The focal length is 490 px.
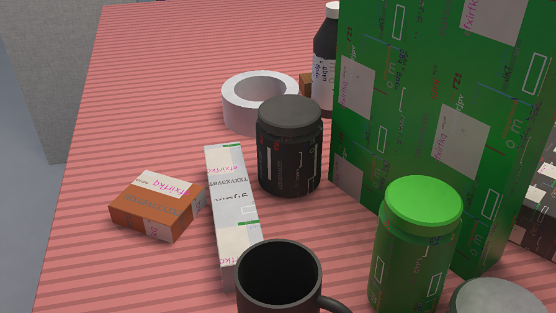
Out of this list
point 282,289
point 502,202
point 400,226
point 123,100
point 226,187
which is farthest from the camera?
point 123,100

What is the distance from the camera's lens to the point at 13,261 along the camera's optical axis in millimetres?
1519

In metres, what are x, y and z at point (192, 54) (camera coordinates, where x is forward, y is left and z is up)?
(0.900, 0.158, 0.188)

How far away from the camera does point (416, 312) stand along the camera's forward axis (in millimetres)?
422

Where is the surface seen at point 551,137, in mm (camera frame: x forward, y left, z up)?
(579, -326, 23)

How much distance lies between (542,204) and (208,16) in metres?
0.785

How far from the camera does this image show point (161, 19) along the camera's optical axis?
3.419ft

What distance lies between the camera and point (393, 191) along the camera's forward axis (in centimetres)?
39.2

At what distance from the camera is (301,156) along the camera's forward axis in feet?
1.764

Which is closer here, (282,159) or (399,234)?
(399,234)

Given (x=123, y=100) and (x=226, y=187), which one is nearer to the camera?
(x=226, y=187)

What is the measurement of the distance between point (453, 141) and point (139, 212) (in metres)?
0.327

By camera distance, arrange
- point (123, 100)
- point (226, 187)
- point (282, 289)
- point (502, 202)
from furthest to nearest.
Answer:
point (123, 100) → point (226, 187) → point (282, 289) → point (502, 202)

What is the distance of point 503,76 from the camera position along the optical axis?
1.191 ft

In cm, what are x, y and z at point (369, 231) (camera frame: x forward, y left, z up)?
(53.4, -10.1, -8.3)

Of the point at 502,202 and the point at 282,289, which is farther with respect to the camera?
the point at 282,289

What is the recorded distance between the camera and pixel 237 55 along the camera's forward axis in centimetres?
89.5

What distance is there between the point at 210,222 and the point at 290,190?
0.098 meters

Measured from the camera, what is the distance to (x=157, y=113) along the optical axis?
29.04 inches

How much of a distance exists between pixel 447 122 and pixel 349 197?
0.187 m

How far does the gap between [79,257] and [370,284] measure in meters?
0.301

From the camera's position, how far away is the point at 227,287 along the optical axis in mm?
466

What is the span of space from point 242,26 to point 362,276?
66.9 centimetres
